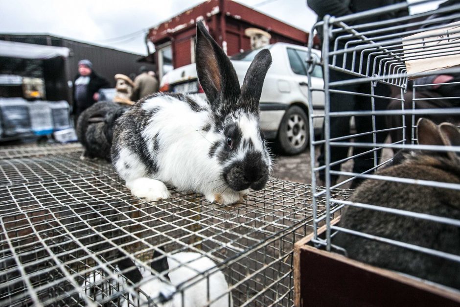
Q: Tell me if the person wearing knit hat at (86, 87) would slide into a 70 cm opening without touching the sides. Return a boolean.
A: true
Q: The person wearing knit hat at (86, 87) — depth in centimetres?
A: 471 cm
